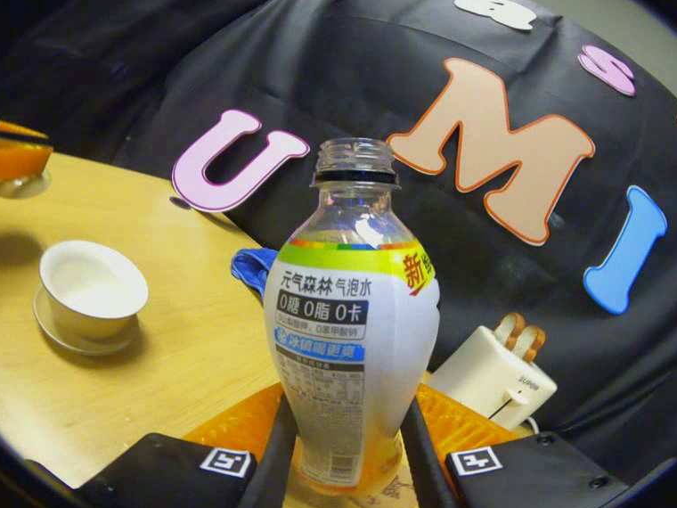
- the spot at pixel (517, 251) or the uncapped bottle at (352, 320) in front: uncapped bottle at (352, 320)
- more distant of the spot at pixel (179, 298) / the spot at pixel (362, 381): spot at pixel (179, 298)
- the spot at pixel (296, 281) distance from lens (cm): 8
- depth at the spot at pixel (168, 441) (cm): 6
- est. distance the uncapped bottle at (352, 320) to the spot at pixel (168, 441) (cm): 8
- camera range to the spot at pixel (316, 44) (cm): 65
